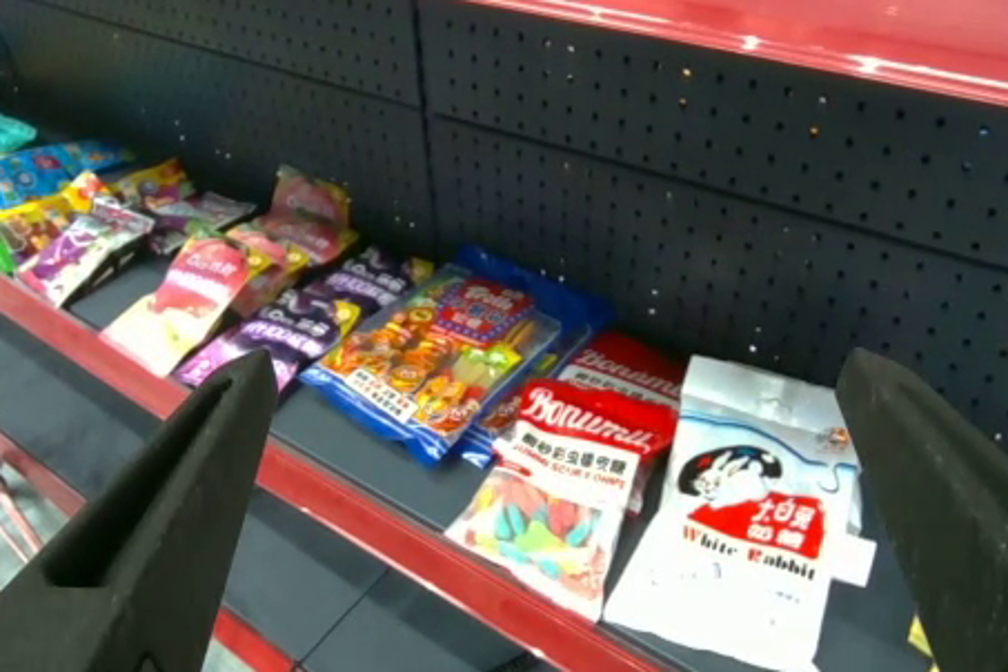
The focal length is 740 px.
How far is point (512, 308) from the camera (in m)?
0.691
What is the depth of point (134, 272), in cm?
80.9
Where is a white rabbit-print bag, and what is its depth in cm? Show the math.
Pixel: (724, 588)
Endpoints: (664, 491), (842, 541)
Size in pixels = sqrt((842 - 664)^2 + (541 - 491)^2) = 185 px
Physical size: about 11.7 cm
Depth = focal length * physical size / size in pixels = 740 * 11.7 / 185 = 46.8 cm
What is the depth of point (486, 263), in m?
0.738
